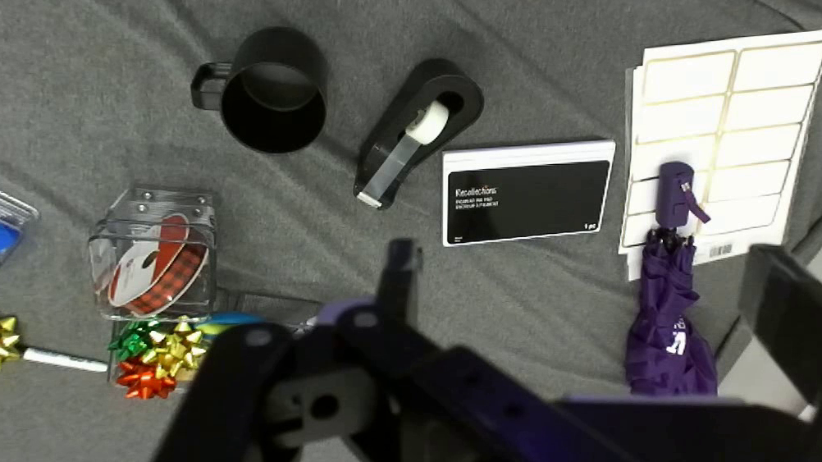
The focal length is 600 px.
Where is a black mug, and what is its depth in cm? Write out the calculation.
Pixel: (262, 88)
Edge pixels: (224, 124), (324, 61)
Size in the image = √((324 − 224)² + (124 − 61)²) = 118 px
True size ≈ 10.3 cm
Depth = focal length × true size / size in the image = 600 × 10.3 / 118 = 52.4 cm
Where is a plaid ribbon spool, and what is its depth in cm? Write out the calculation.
Pixel: (164, 293)
Edge pixels: (137, 314), (206, 248)
Size in the image = √((206 − 137)² + (314 − 248)²) = 95 px
True size ≈ 8.6 cm
Depth = focal length × true size / size in the image = 600 × 8.6 / 95 = 54.3 cm
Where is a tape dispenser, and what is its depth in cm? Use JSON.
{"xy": [437, 104], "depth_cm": 58.2}
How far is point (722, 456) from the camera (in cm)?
8.6
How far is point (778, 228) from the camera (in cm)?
81.4
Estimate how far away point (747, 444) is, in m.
0.088
